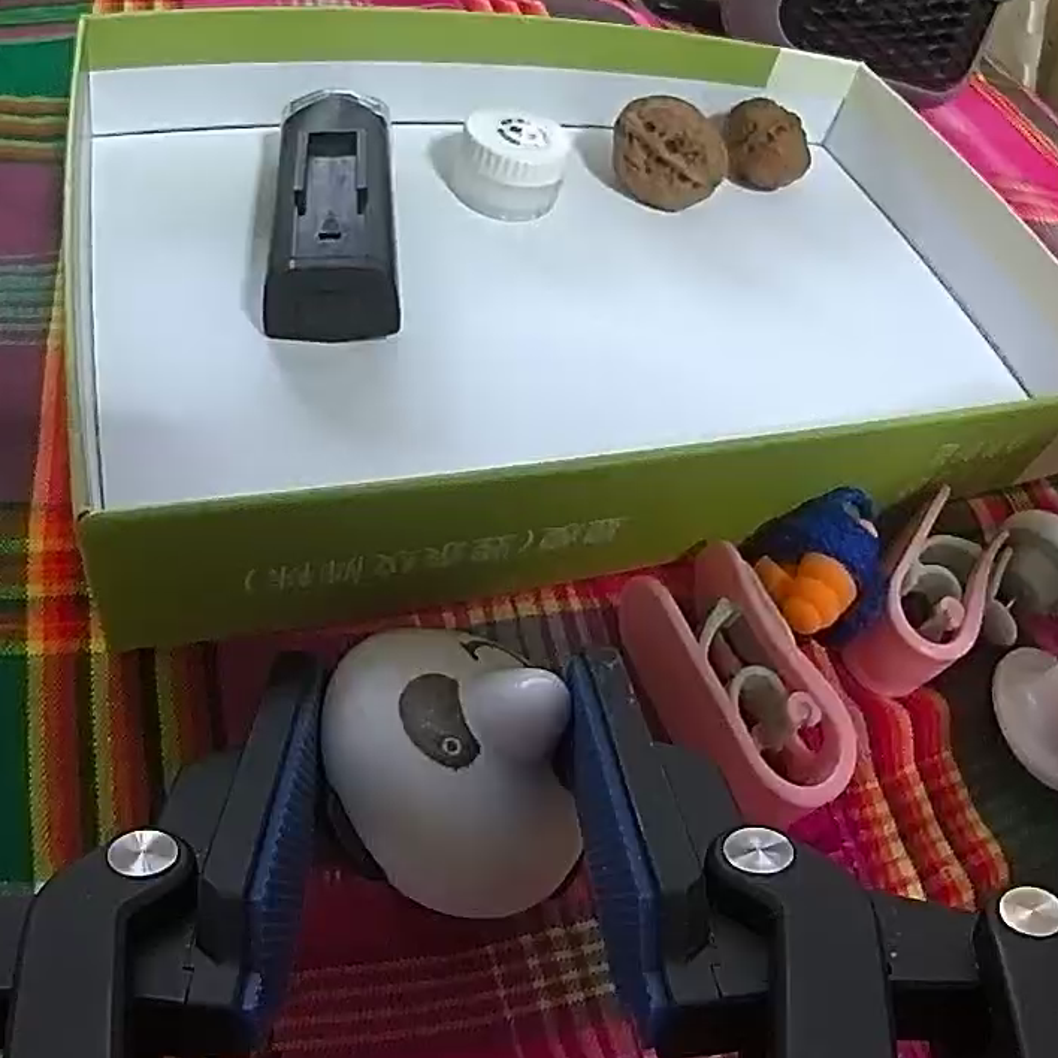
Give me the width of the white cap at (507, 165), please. Somewhere near 2.7 cm.
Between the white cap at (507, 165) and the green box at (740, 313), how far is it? Best guess: 6.7 cm.
